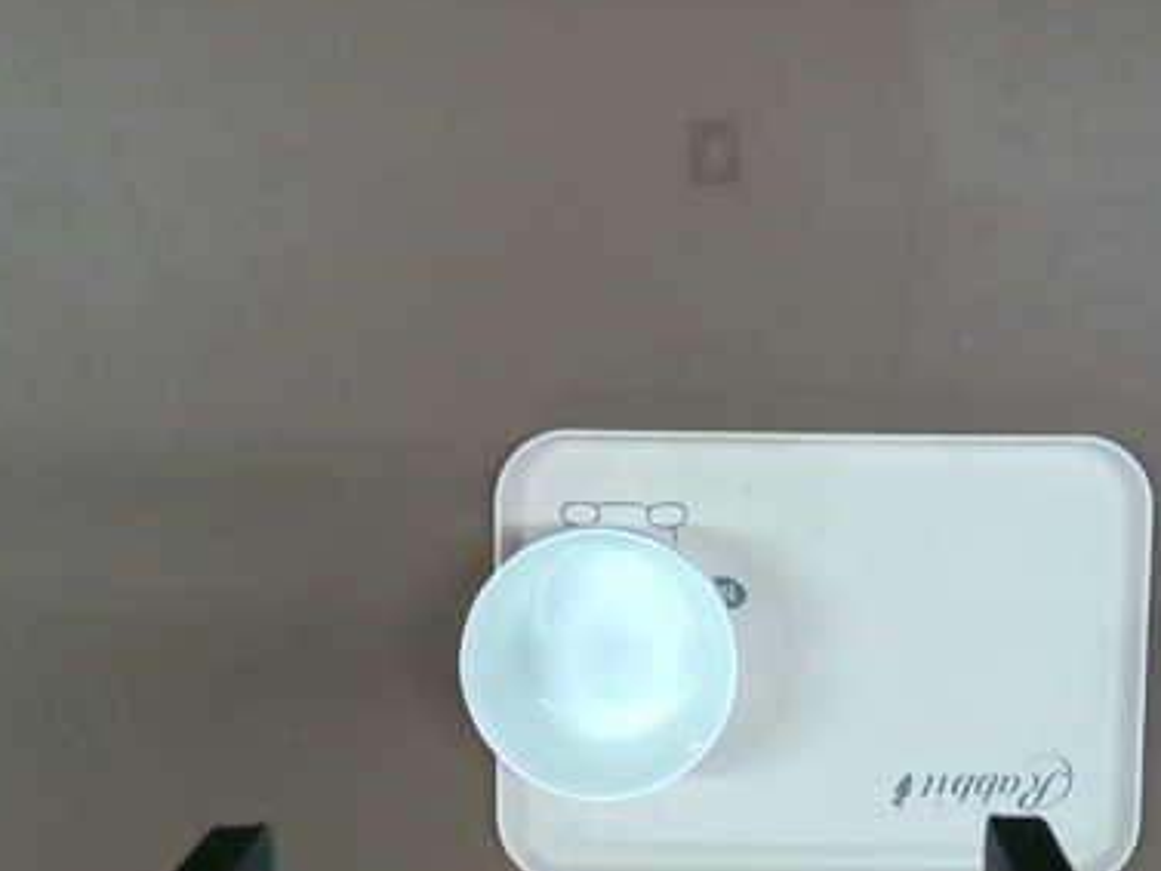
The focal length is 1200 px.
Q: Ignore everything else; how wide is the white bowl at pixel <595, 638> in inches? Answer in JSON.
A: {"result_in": 4.7}
